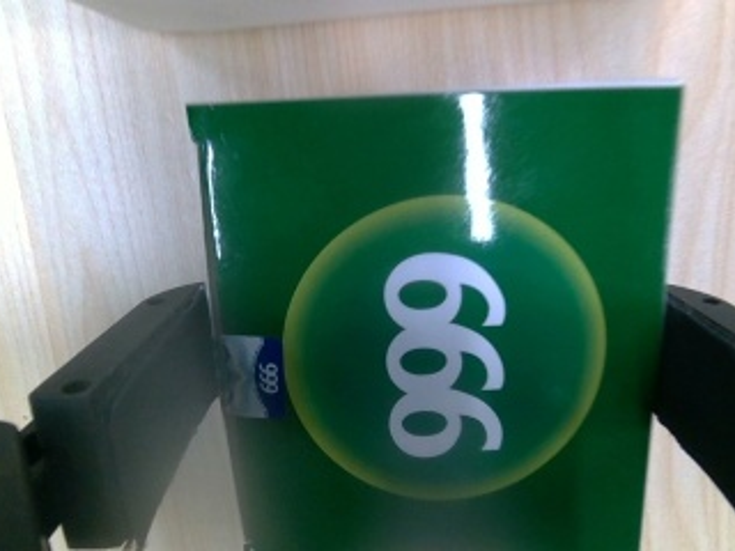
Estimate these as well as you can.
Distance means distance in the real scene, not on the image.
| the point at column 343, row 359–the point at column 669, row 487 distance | 16.4 cm |
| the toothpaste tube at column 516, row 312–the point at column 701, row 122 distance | Not found |
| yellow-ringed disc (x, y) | column 435, row 334 |
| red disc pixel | Not in view |
